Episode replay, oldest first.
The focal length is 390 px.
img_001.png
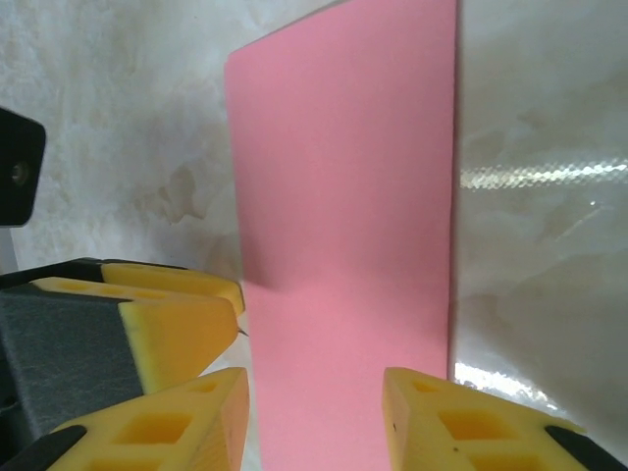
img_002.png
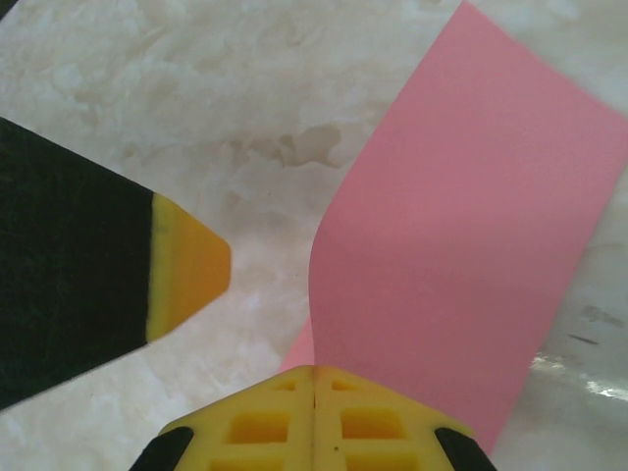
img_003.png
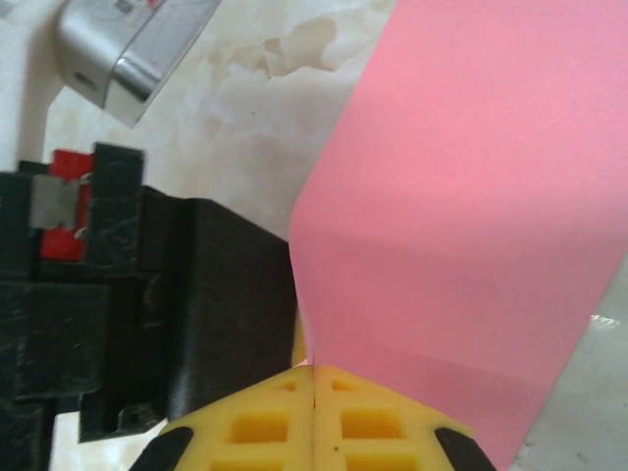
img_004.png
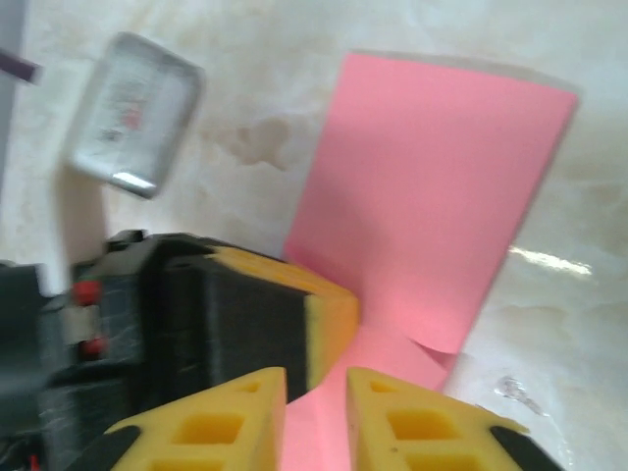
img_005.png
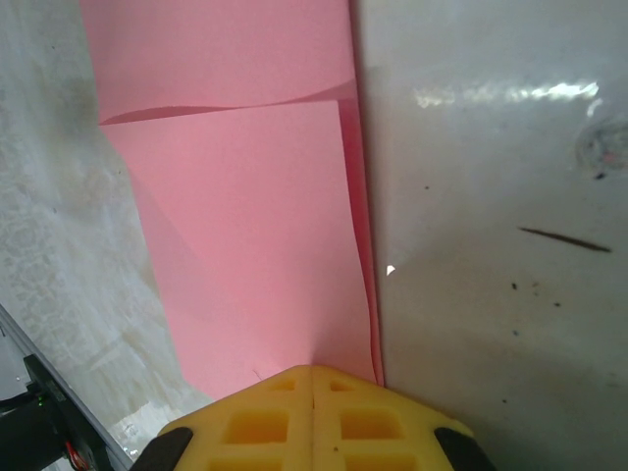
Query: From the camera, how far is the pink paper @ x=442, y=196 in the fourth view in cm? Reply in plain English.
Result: About 14.5 cm from the camera.
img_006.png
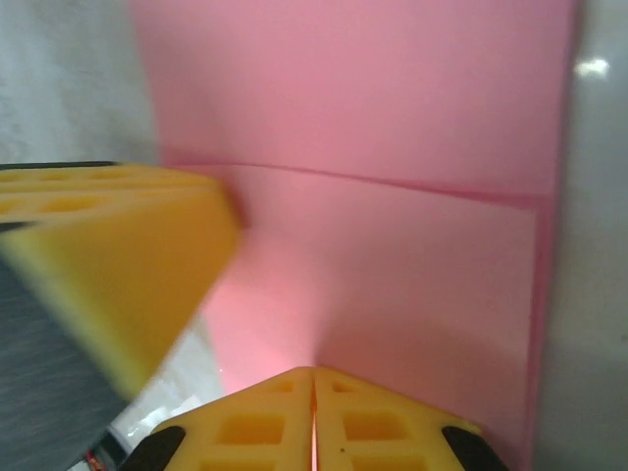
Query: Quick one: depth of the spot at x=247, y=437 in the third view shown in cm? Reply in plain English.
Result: Depth: 7.1 cm.
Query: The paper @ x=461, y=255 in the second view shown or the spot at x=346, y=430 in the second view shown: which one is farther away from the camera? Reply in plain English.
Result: The paper @ x=461, y=255 in the second view shown, it's more distant.
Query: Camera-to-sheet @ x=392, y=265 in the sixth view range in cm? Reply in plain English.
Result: Approximately 6.9 cm.
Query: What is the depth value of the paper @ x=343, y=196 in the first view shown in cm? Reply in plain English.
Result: The camera is 12.5 cm from the paper @ x=343, y=196 in the first view shown.
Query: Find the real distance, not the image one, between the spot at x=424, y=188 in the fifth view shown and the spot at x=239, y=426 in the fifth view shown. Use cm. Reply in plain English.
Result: Looks like 5.3 cm.
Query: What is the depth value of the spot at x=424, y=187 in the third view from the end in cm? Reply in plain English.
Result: About 14.9 cm from the camera.
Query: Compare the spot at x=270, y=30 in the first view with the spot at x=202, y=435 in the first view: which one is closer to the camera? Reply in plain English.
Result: The spot at x=202, y=435 in the first view is nearer.
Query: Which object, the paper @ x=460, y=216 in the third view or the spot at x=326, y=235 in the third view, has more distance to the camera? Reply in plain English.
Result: It would be the spot at x=326, y=235 in the third view.
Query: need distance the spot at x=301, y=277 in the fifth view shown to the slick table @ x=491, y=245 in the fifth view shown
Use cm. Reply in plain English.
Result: The distance is about 4.1 cm.
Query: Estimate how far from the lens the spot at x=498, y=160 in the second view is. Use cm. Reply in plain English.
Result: The camera is 18.4 cm from the spot at x=498, y=160 in the second view.
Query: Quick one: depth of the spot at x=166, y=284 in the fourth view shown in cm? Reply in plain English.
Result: Its depth is about 12.1 cm.
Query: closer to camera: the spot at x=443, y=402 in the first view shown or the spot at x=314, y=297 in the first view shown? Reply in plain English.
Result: The closer one is the spot at x=443, y=402 in the first view shown.
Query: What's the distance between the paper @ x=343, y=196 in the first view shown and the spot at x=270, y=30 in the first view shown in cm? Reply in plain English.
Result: 6.5 cm
